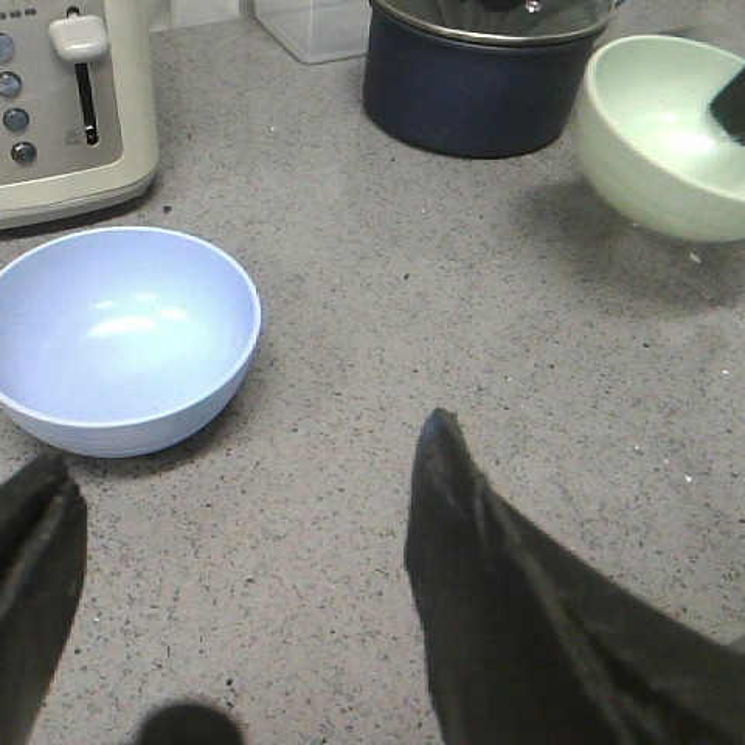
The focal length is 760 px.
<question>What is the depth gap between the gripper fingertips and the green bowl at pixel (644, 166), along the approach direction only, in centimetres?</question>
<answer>27.7 centimetres</answer>
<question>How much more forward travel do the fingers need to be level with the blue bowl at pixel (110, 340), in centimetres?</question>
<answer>28.0 centimetres</answer>
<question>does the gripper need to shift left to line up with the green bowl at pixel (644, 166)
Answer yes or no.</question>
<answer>no</answer>
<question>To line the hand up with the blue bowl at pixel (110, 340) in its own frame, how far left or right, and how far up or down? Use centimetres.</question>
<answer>left by 7.5 centimetres, down by 6.8 centimetres</answer>
